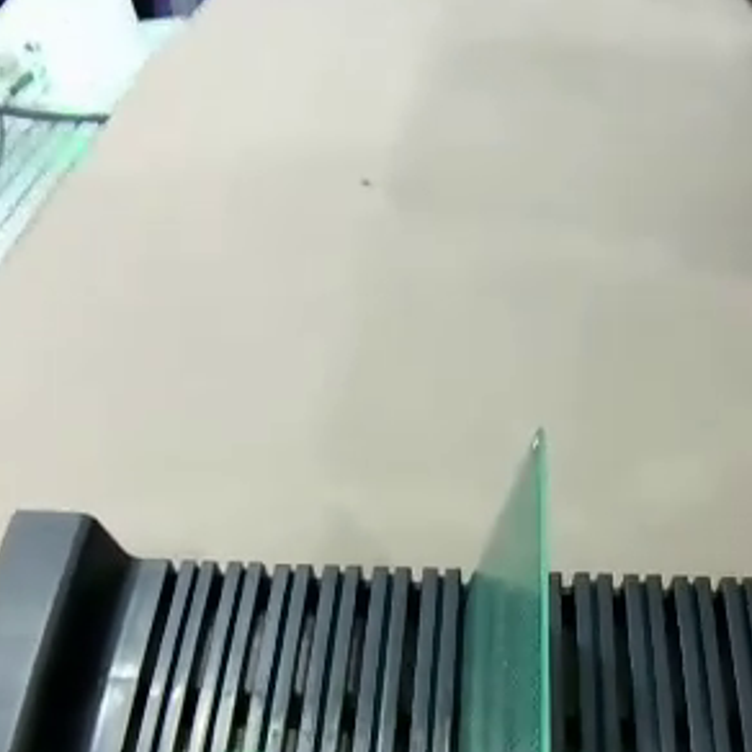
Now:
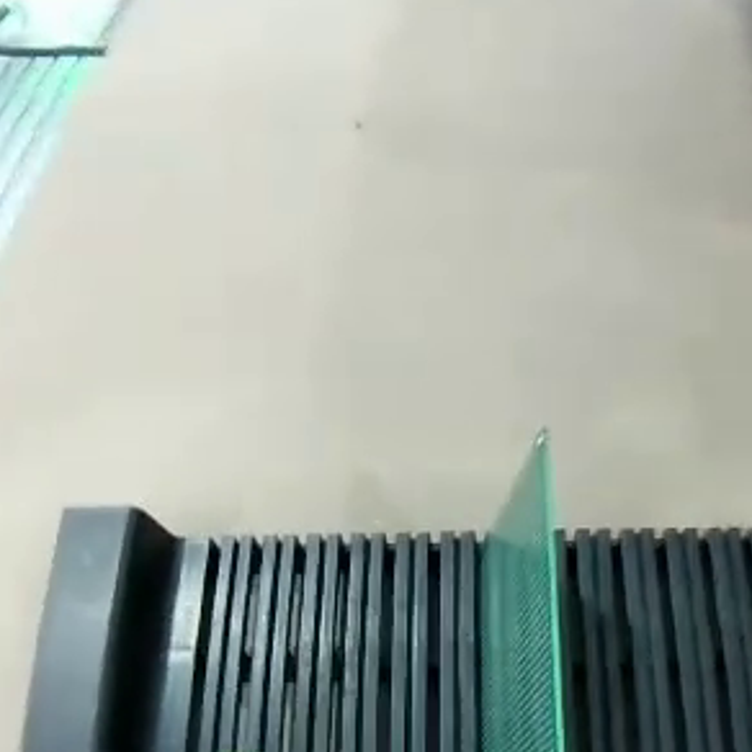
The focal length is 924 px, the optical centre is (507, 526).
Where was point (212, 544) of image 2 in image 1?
[170, 568]
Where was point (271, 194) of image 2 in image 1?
[273, 239]
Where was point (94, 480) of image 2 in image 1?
[54, 495]
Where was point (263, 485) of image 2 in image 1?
[235, 519]
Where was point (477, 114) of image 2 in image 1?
[490, 175]
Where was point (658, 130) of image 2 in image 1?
[674, 196]
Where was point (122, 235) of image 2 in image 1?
[117, 270]
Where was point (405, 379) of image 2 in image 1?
[397, 421]
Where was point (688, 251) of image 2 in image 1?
[704, 310]
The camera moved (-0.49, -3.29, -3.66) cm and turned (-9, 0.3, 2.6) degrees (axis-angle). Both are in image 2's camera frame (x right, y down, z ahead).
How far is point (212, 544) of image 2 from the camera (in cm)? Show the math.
In image 1: (170, 568)
Lens distortion: too large to triangulate
Estimated depth ≈ 32.2 cm
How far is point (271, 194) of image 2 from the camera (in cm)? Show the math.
In image 1: (273, 239)
Lens distortion: too large to triangulate
Estimated depth ≈ 44.1 cm
